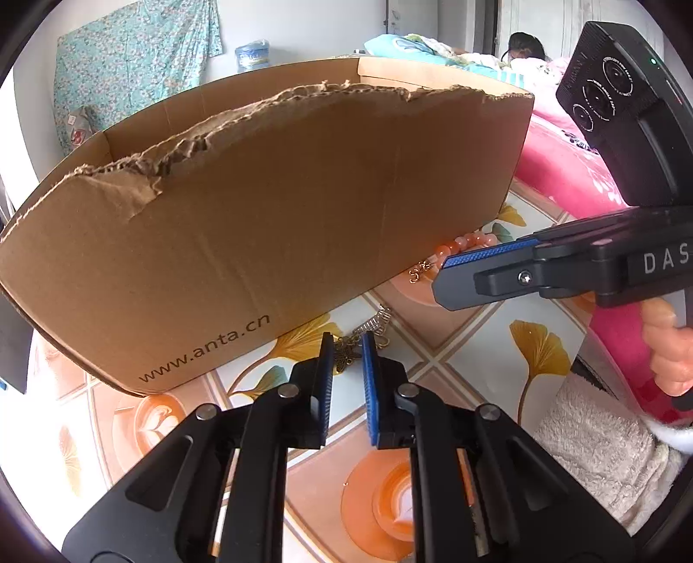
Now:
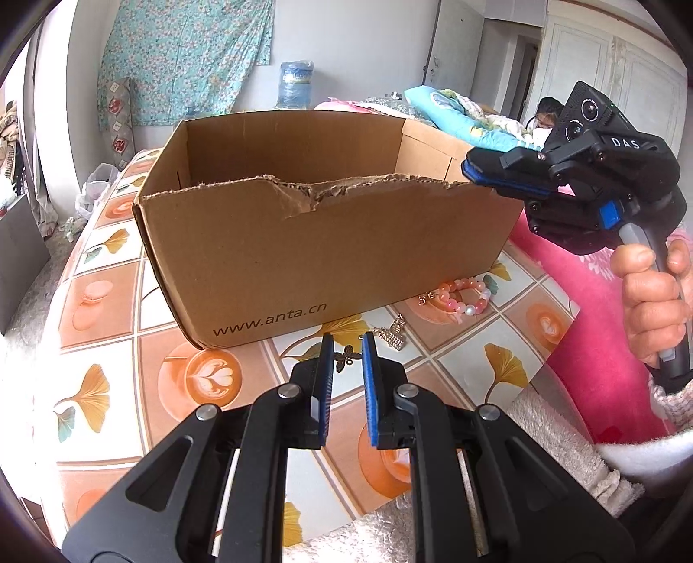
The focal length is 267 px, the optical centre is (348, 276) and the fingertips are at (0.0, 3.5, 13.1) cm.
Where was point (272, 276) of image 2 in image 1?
[165, 303]
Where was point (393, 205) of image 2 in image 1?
[317, 146]
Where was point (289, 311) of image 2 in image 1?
[218, 336]
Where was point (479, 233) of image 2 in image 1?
[476, 168]
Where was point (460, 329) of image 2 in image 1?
[472, 309]
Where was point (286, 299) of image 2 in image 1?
[206, 325]
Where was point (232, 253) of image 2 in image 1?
[96, 290]
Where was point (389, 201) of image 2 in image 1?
[303, 140]
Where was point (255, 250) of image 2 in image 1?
[120, 277]
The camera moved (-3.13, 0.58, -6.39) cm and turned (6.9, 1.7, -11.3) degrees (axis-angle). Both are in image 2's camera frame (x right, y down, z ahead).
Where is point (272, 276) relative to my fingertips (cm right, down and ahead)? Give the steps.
Match in image 1: (165, 303)
Lens distortion: too large to triangulate
Estimated depth ≈ 14.3 cm
Right of the camera = (x − centre x) × depth / focal length = (272 − 348) × 14.3 / 267 = -4.1 cm
Down from the camera = (y − centre y) × depth / focal length = (276 − 276) × 14.3 / 267 = 0.0 cm
From the fingertips = (right, down, depth) − fingertips = (-4.1, 0.0, 14.3) − (0.0, 3.5, 13.1) = (-4.1, -3.5, 1.2) cm
If I closed now, would that point be between the fingertips? no
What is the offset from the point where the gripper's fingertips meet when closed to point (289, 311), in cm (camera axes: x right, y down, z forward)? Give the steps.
Match in image 1: (218, 336)
Lens distortion: too large to triangulate
Estimated depth ≈ 16.9 cm
Right of the camera = (x − centre x) × depth / focal length = (289 − 348) × 16.9 / 267 = -3.7 cm
Down from the camera = (y − centre y) × depth / focal length = (311 − 276) × 16.9 / 267 = 2.2 cm
From the fingertips = (right, down, depth) − fingertips = (-3.7, 2.2, 16.9) − (0.0, 3.5, 13.1) = (-3.7, -1.3, 3.8) cm
If I closed now, would that point be between the fingertips? no
